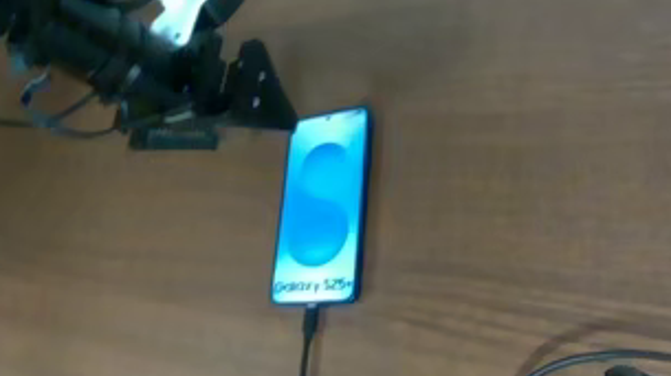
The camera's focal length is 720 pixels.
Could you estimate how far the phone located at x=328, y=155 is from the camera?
~0.575 m
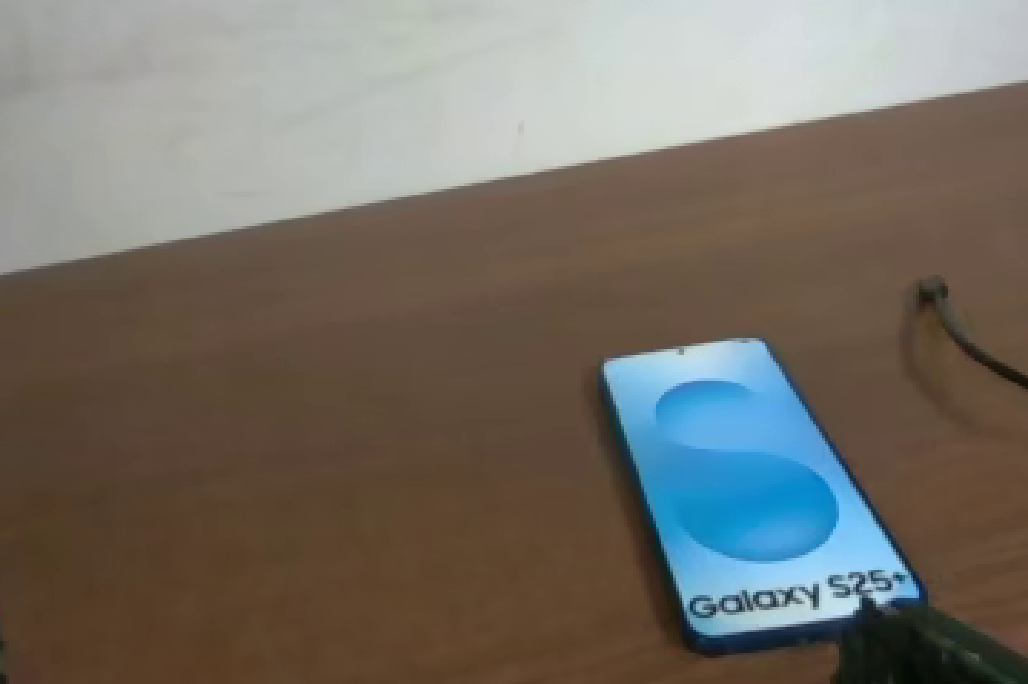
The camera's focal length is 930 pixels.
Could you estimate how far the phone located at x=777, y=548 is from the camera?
~0.310 m
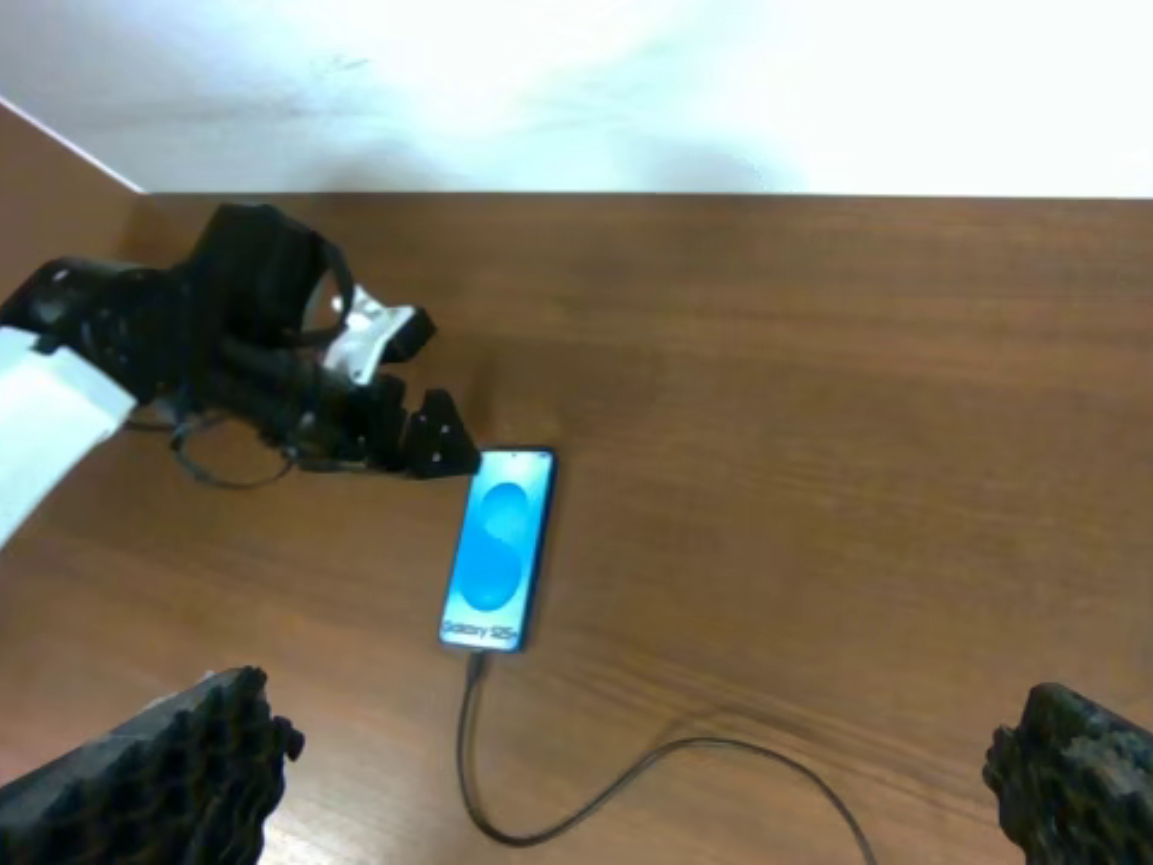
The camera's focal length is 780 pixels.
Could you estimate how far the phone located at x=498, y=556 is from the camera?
~0.608 m
